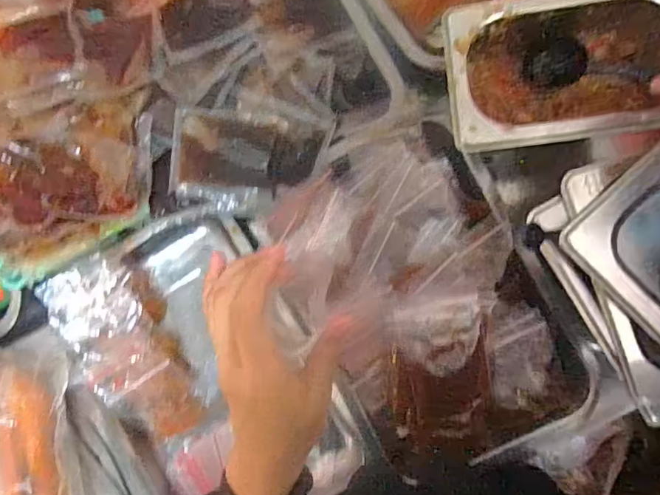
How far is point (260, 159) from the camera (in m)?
0.429
